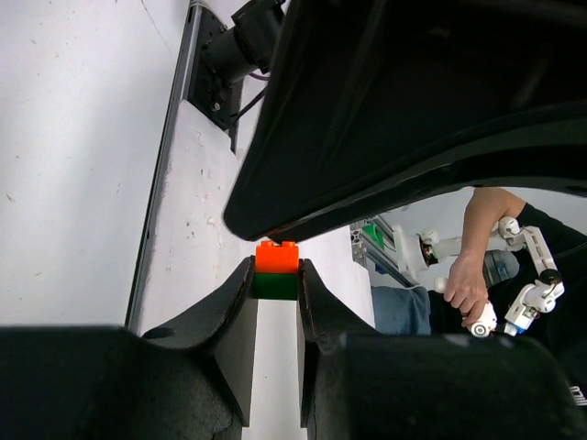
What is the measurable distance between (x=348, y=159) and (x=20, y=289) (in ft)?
0.855

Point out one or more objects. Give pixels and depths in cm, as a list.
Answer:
- dark green plastic brick (275, 286): 10.8 cm
- orange plastic brick (277, 257): 13.1 cm

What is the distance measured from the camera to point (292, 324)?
0.080 meters

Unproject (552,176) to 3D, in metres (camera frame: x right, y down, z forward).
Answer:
(0.082, -0.014, 0.112)

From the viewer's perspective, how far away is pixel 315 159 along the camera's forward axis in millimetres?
101

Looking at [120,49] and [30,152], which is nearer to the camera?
[30,152]

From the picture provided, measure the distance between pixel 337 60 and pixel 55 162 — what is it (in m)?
0.282

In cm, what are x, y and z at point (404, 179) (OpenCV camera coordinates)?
(3.0, -1.2, 9.7)

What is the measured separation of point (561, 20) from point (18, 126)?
0.336 meters

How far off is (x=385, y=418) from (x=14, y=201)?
31.2 centimetres

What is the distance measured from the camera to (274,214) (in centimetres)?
10.6

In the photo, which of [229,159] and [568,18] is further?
[229,159]

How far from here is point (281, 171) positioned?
106 millimetres

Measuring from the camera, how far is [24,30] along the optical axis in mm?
298

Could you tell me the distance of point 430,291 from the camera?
3.336 feet

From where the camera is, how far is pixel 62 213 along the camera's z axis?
0.286 meters

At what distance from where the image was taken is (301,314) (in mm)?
87

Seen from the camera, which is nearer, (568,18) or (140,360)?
(140,360)
